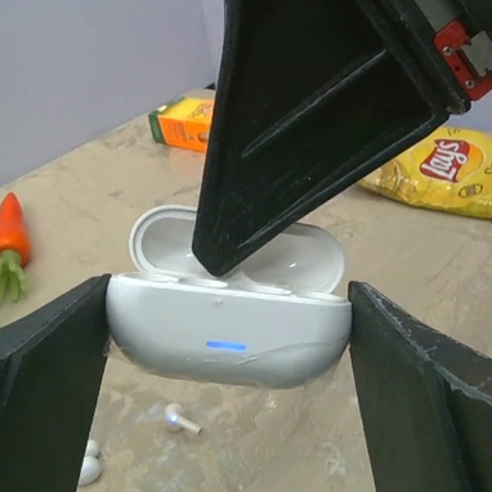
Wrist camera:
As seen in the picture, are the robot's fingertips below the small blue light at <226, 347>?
No.
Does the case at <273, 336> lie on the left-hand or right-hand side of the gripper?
I'm going with right.
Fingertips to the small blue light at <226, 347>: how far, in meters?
Around 0.024 meters to the small blue light at <226, 347>.
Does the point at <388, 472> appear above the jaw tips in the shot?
No.
